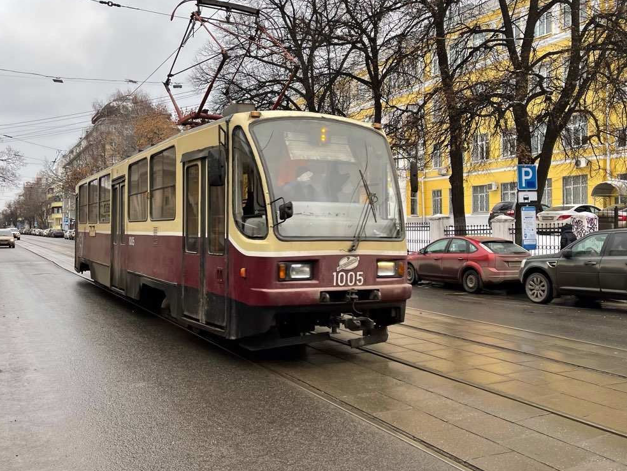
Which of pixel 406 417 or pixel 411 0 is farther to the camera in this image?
pixel 411 0

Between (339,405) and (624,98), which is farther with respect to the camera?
(624,98)

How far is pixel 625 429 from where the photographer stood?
5.24m

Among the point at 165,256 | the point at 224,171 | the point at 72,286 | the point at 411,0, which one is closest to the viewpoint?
the point at 224,171

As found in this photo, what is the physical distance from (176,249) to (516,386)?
15.7ft

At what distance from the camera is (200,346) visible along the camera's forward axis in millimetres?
8603

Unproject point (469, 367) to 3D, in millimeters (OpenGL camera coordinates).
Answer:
(1804, -1516, -7412)

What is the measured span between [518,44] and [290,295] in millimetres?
20147

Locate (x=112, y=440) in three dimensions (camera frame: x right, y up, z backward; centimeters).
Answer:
(-156, -158, -492)

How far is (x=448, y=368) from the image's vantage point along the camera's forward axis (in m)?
7.33

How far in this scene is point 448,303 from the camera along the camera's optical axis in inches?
549

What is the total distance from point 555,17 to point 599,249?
1302cm

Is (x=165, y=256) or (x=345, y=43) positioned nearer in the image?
(x=165, y=256)

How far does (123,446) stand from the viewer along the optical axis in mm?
4785

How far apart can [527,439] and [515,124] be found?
16.9m

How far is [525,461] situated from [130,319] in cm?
807

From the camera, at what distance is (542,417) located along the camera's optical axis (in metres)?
5.56

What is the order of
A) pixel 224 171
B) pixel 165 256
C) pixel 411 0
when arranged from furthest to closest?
pixel 411 0
pixel 165 256
pixel 224 171

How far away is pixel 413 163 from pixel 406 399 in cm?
421

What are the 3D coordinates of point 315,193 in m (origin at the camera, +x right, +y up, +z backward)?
(0.02, 0.48, -7.23)

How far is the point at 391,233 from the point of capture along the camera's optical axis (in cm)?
767

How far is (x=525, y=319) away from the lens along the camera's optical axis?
11.5m

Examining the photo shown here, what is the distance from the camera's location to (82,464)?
4.46m
